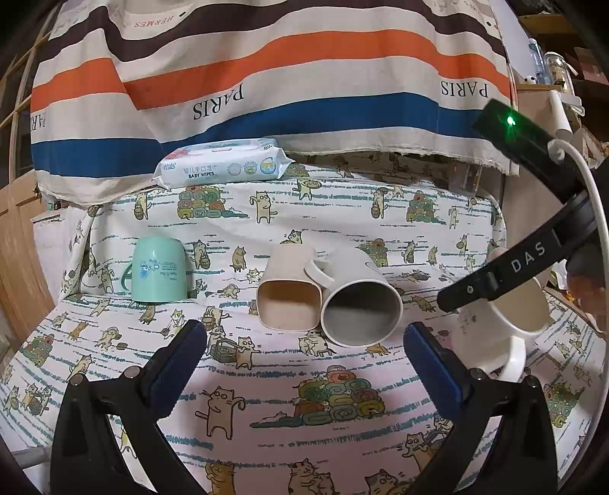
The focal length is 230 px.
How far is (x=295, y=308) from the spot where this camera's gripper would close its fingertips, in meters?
0.155

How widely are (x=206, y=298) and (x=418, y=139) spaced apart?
0.421 metres

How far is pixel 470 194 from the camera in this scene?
0.427 metres

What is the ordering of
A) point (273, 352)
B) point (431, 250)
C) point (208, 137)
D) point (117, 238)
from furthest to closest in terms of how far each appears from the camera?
point (431, 250)
point (208, 137)
point (117, 238)
point (273, 352)

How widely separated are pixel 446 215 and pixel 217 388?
0.497m

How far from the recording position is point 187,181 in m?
0.311

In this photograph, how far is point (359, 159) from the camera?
51.1 centimetres

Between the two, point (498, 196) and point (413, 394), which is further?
point (498, 196)

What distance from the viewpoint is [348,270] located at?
9.27 inches

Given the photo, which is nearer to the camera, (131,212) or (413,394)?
(413,394)

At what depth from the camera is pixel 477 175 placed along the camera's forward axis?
1.309 feet

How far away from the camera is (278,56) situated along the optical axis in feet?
0.996

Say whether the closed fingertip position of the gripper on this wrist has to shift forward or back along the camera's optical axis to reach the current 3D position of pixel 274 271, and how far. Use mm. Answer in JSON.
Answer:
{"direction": "forward", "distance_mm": 117}

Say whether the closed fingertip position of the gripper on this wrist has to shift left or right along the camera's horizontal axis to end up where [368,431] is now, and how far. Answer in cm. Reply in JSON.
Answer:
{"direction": "right", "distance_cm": 5.1}

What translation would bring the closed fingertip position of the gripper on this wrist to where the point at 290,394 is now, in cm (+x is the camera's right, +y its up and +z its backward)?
(-1.1, -8.6, -4.6)

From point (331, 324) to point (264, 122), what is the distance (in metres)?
0.355

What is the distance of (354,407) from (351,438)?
1.23 inches

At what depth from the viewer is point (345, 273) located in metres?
0.232

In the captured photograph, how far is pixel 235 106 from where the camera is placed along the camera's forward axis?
35.2cm

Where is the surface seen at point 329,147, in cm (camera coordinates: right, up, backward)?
(4.9, 19.8, -40.2)

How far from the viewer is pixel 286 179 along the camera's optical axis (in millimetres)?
362

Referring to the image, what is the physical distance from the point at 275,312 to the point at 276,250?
0.269 feet

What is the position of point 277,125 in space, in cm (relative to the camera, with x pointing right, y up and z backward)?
(-4.8, 23.4, -37.8)

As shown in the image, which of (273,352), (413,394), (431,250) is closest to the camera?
(413,394)

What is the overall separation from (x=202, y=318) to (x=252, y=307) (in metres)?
0.066

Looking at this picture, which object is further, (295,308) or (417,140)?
(417,140)

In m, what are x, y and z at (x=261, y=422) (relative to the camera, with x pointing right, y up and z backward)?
(-0.033, -0.132, -0.147)
